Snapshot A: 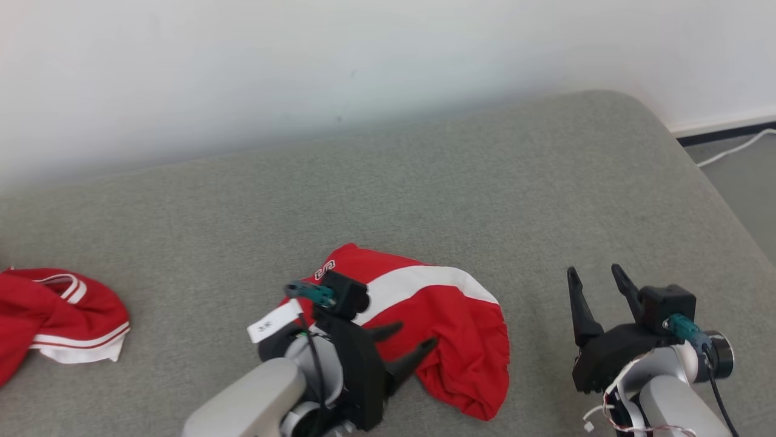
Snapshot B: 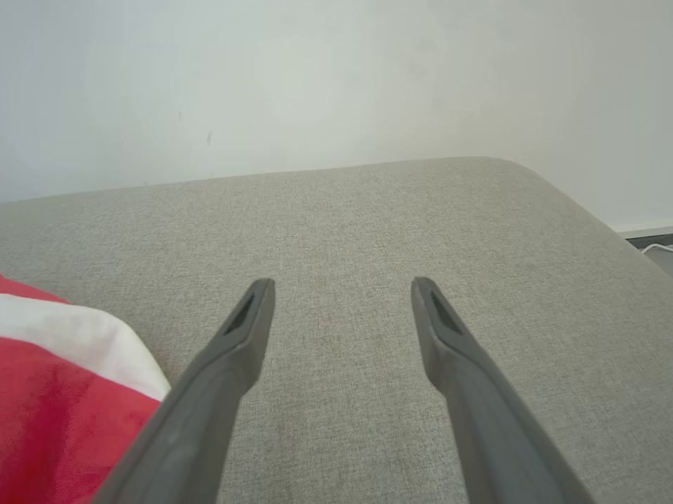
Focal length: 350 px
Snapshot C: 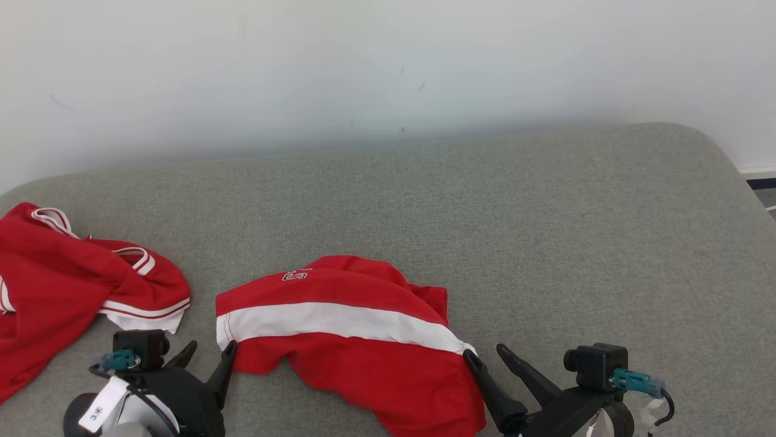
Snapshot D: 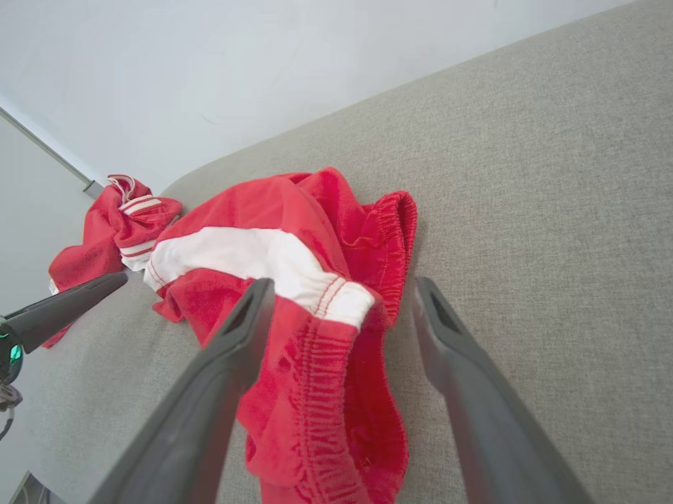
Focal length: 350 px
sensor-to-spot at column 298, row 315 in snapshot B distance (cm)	22
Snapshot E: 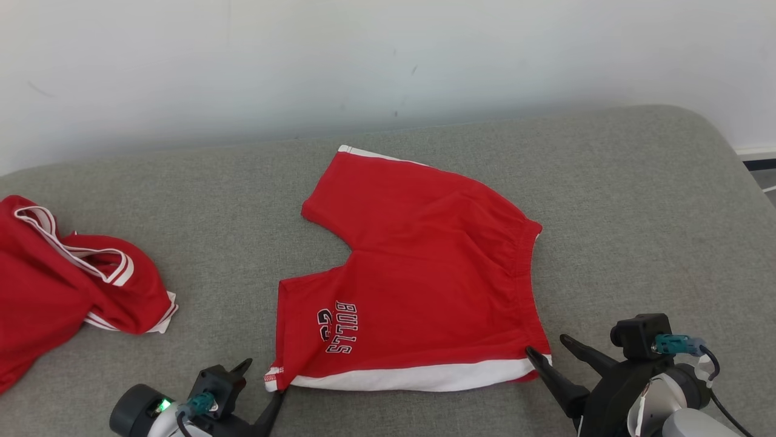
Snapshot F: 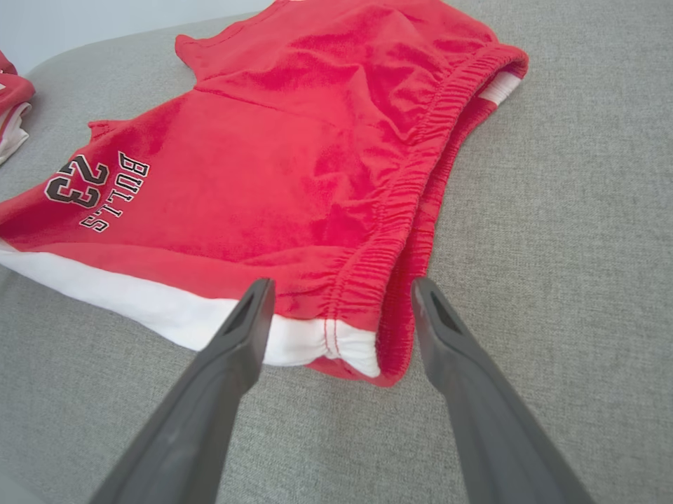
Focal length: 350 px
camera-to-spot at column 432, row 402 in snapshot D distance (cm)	16
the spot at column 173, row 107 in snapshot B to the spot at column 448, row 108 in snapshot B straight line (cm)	41
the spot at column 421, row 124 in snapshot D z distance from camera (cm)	29
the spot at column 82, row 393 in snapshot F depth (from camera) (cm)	19
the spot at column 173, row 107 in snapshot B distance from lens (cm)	49
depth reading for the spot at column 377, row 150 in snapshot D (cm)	30
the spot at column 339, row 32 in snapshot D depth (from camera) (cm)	51
